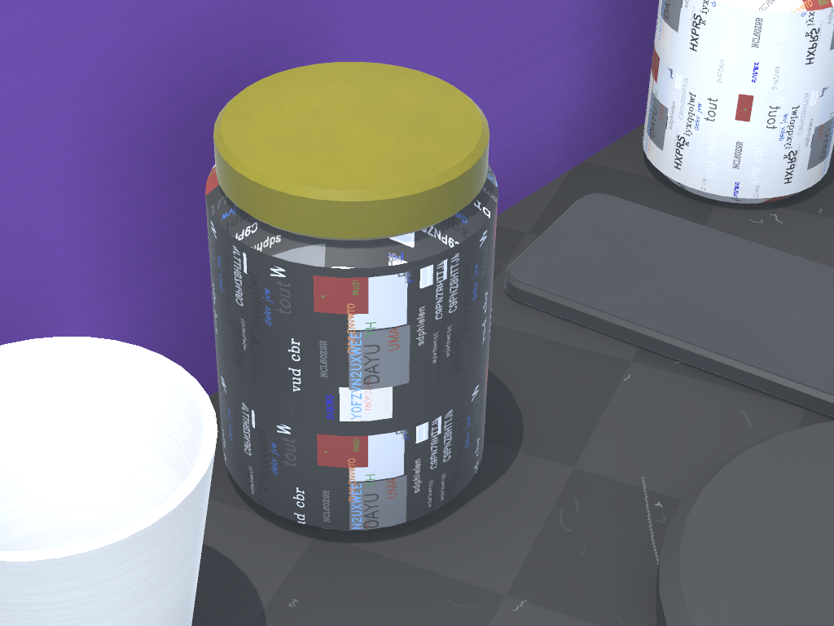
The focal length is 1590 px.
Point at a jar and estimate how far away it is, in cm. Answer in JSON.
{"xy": [352, 291], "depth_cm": 40.9}
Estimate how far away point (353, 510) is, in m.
0.454
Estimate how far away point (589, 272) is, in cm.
56.2
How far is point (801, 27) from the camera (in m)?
0.568
